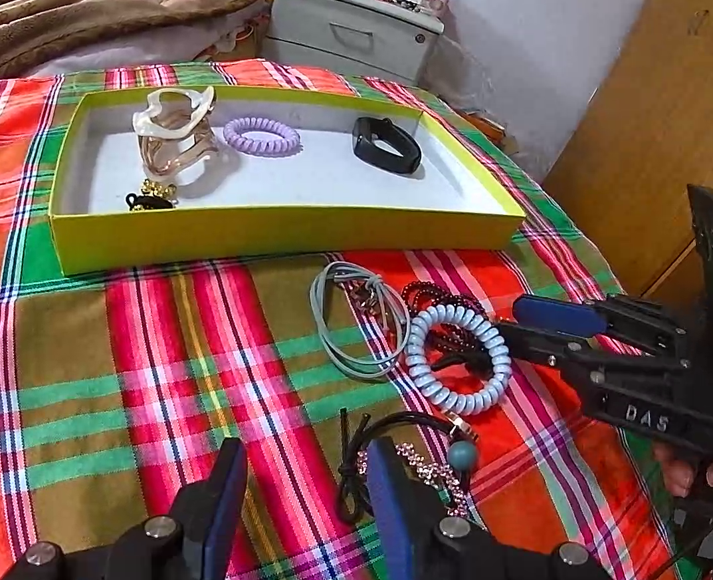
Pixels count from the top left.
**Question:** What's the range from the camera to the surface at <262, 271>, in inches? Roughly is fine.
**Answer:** 7 inches or so.

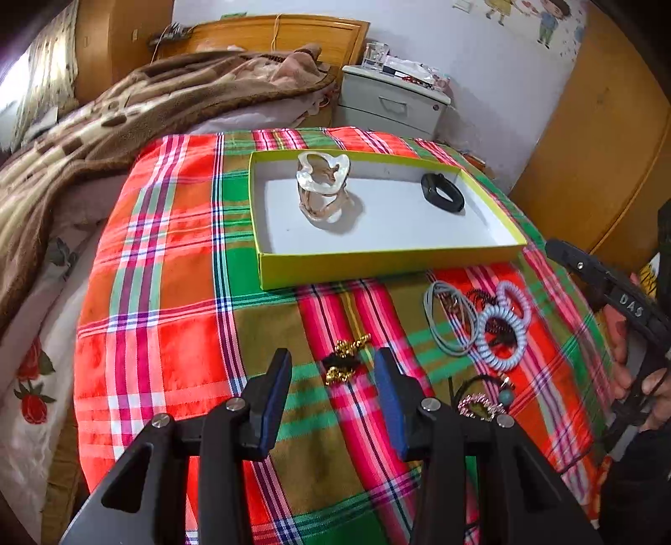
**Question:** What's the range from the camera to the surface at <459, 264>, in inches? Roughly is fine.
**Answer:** 8 inches or so.

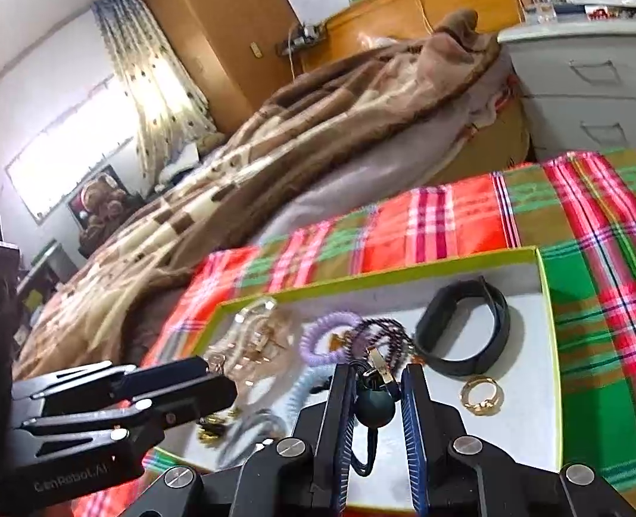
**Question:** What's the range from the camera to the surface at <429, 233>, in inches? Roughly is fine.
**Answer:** 12 inches or so.

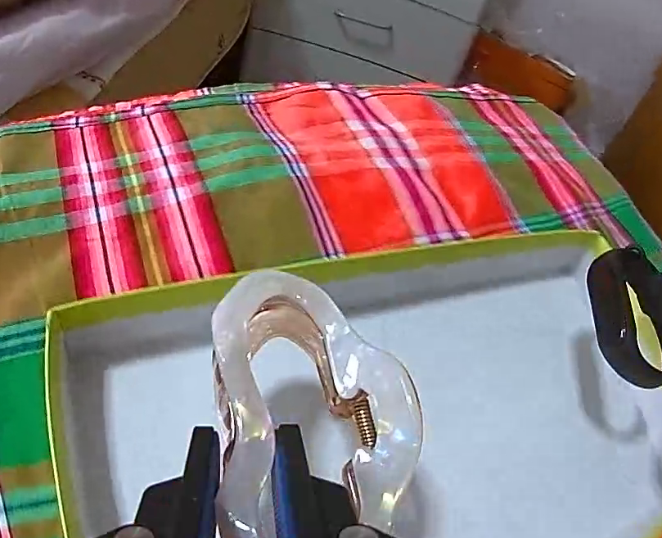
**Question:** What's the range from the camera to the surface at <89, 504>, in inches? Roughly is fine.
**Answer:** 5 inches or so.

